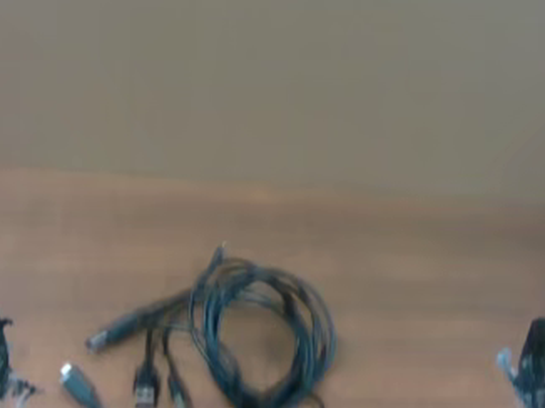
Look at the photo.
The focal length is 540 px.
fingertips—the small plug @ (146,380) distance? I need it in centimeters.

About 28.5 centimeters from the small plug @ (146,380).

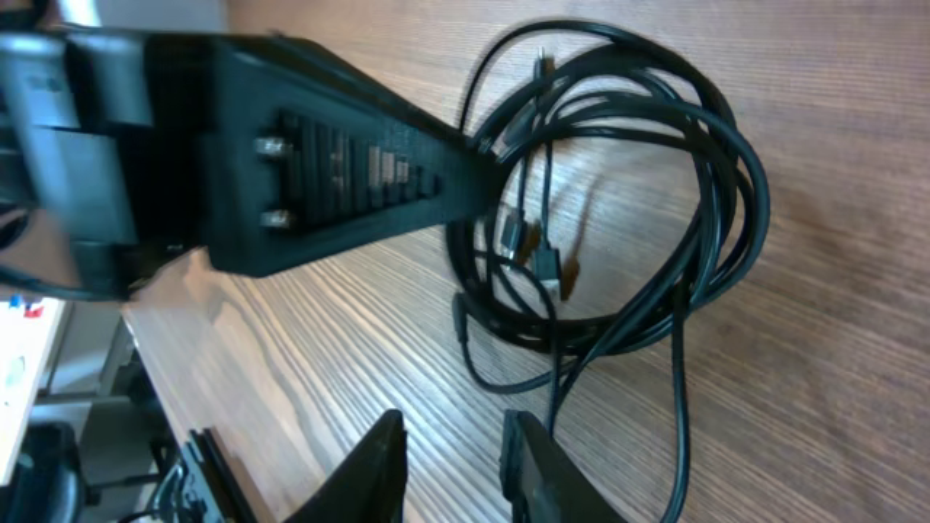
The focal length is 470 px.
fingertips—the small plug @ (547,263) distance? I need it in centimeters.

About 16.2 centimeters from the small plug @ (547,263).

